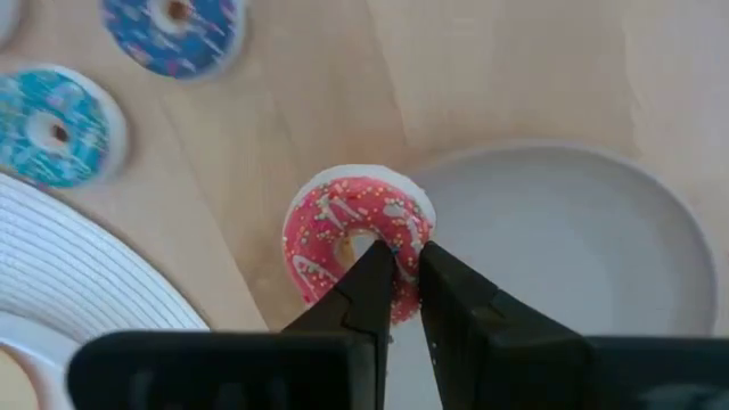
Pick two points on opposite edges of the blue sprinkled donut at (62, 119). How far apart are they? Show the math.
Real size: about 4.7 cm
Edges: (63, 67), (63, 187)
Apparent size = 187 - 67 = 120 px
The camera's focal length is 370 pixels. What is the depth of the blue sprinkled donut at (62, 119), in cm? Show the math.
Distance = focal length * real size / apparent size = 370 * 4.7 / 120 = 14.5 cm
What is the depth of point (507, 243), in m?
0.175
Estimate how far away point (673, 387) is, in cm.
3.6
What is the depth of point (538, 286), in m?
0.182
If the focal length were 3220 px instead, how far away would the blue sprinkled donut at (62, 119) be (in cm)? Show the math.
Distance = focal length * real size / apparent size = 3220 * 4.7 / 120 = 126.1 cm
